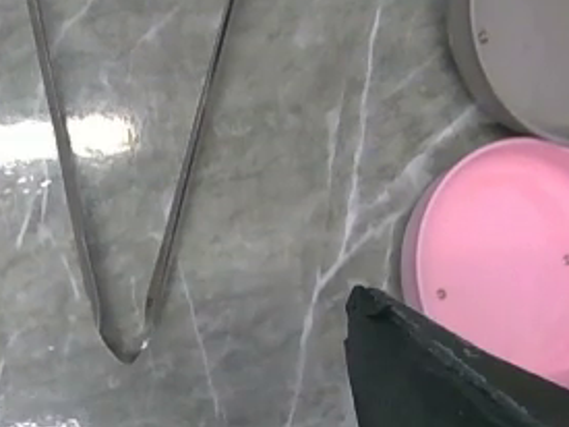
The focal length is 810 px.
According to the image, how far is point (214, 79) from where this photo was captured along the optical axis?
0.357 metres

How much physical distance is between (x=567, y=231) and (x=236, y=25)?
0.171 metres

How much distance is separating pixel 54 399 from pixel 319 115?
0.170m

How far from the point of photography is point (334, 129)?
367 mm

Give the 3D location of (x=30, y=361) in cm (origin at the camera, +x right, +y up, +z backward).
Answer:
(-11.0, -6.5, -34.0)

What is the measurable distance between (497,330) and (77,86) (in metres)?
0.210

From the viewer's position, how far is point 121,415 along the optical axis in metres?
0.348

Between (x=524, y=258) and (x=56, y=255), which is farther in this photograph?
(x=524, y=258)

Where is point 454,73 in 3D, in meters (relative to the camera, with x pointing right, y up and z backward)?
(0.074, 0.062, -0.378)

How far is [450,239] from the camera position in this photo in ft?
1.195

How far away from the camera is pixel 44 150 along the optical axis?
34.2 centimetres

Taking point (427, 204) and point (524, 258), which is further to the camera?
point (524, 258)

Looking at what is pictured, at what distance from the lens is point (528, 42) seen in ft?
1.234

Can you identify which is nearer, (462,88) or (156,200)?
(156,200)

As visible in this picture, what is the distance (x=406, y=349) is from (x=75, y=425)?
25.9cm

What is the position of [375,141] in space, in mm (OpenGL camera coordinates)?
(39, 32, -371)

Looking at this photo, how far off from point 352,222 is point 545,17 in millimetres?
123

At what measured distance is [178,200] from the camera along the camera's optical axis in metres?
0.352

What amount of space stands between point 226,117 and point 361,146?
0.061 meters

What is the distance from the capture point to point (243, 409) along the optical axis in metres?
0.358

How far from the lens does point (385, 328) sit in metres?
0.131
